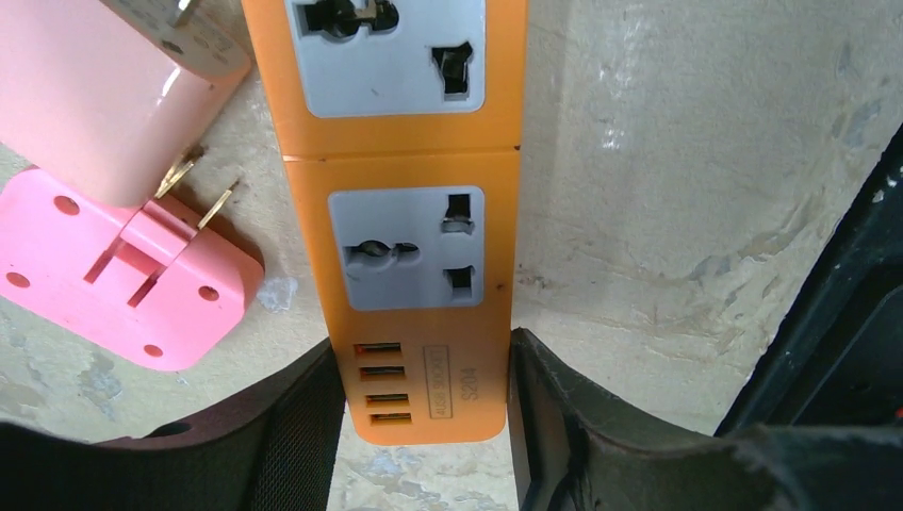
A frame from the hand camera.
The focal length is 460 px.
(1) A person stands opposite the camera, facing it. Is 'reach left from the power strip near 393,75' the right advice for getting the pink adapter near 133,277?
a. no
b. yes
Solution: a
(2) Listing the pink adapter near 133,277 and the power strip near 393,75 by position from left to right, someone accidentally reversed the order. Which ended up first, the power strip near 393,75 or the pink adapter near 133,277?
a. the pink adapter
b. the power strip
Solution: b
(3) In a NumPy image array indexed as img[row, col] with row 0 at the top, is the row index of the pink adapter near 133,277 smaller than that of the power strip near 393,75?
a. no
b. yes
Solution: a
